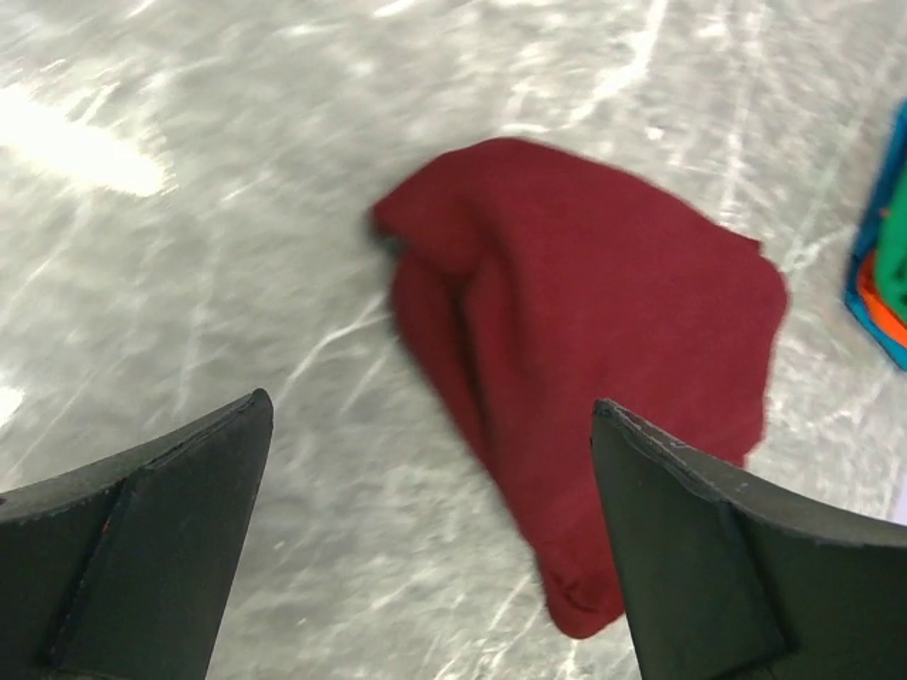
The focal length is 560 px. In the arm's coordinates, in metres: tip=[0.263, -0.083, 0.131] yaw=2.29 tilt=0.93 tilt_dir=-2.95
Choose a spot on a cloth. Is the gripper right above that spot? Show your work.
Cloth: at (559, 284)
Going straight down, the gripper lands at: (288, 354)
Gap right in the picture ≈ 0.106 m
Gap up in the picture ≈ 0.032 m
Picture right, in the arm's axes = (cos(yaw), sin(yaw)) = (cos(2.29), sin(2.29)) = (-0.659, 0.752)
Picture up, in the arm's axes = (-sin(yaw), cos(yaw)) = (-0.752, -0.659)
Move = gap right * picture right + gap up * picture up = 0.106 * (-0.659, 0.752) + 0.032 * (-0.752, -0.659) = (-0.094, 0.059) m
Goal = tip + move = (0.263, -0.083) + (-0.094, 0.059) = (0.169, -0.024) m
Distance to move = sqrt((-0.094)^2 + 0.059^2) = 0.111 m
Lined up (within 0.02 m)? 0.111 >= 0.02, so no
